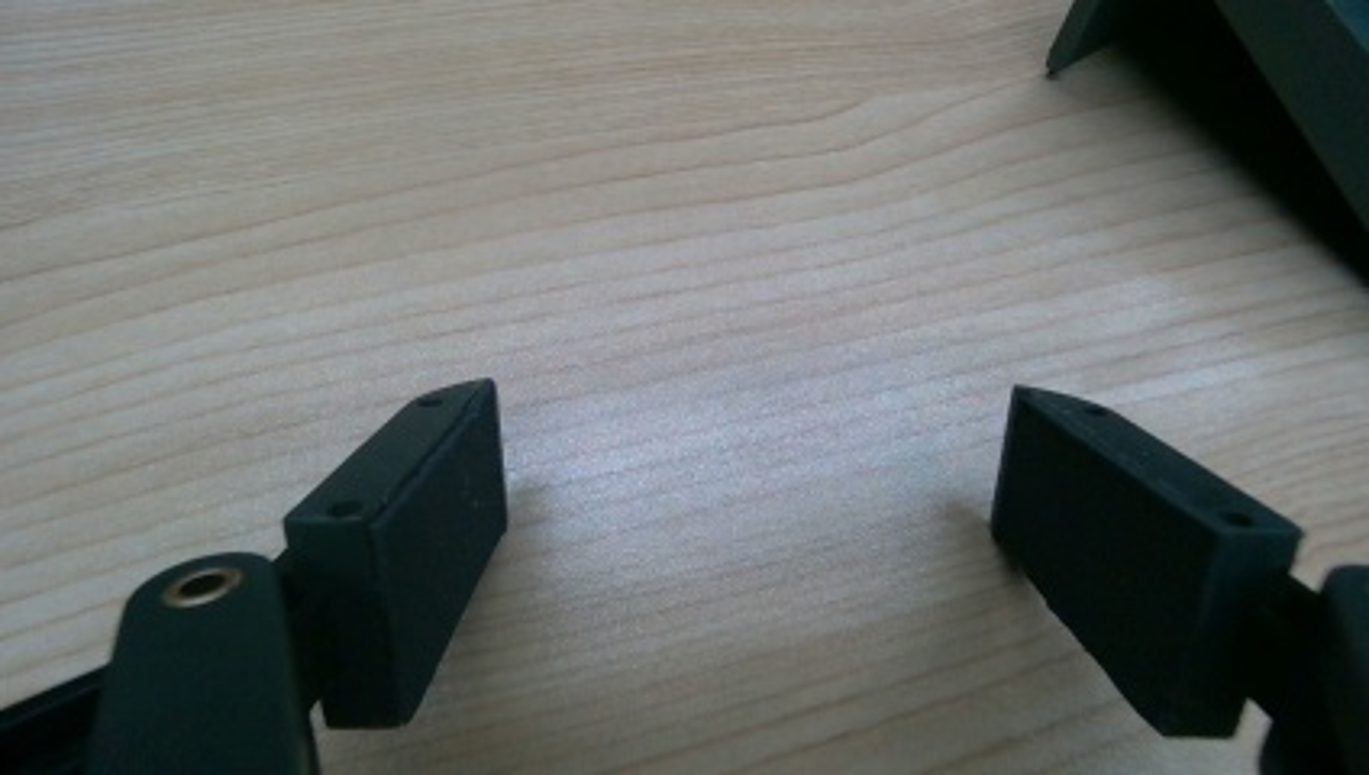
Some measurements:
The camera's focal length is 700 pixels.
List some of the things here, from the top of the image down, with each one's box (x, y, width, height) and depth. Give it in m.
1. black plastic object: [0, 381, 507, 394]; 0.054 m
2. black plastic object: [991, 388, 378, 387]; 0.070 m

